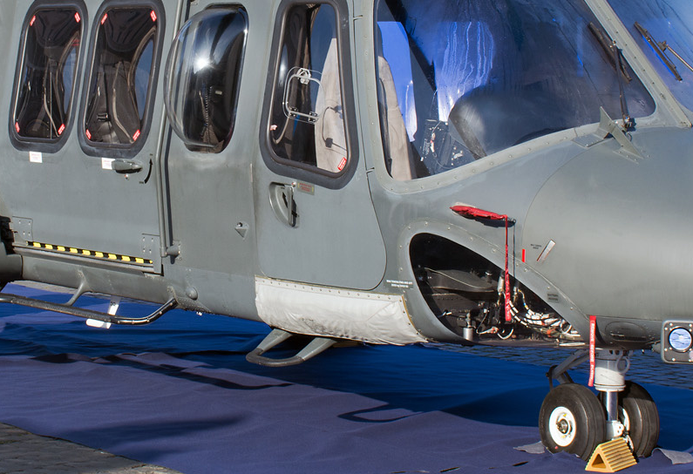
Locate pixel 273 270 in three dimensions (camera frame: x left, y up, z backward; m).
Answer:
(0.36, -0.16, -6.80)

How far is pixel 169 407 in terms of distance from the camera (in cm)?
802

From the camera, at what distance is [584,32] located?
6.39 meters

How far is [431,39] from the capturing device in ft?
20.6

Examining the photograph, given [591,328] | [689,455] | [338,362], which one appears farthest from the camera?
[338,362]

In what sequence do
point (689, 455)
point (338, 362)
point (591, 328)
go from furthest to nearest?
point (338, 362) → point (689, 455) → point (591, 328)

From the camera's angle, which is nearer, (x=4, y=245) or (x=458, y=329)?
(x=458, y=329)

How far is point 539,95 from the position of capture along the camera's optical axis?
6174 millimetres

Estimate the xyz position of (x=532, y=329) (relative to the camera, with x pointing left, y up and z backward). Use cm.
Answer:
(-82, -40, -622)

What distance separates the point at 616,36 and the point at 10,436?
3730 millimetres

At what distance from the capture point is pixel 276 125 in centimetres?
672

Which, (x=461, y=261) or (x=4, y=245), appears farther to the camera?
(x=4, y=245)

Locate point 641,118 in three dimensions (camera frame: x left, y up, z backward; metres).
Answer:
(-1.30, 0.53, -6.17)

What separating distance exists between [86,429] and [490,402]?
2.41 meters

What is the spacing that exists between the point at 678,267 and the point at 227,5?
273cm

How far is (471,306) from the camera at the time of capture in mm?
6427

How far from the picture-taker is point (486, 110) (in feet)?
20.1

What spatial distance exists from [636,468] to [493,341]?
3.13ft

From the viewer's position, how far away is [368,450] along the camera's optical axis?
711 cm

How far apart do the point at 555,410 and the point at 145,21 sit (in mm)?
2997

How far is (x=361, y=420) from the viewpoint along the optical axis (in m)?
7.81

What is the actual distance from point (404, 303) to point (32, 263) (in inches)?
114

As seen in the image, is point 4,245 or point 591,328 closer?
point 591,328
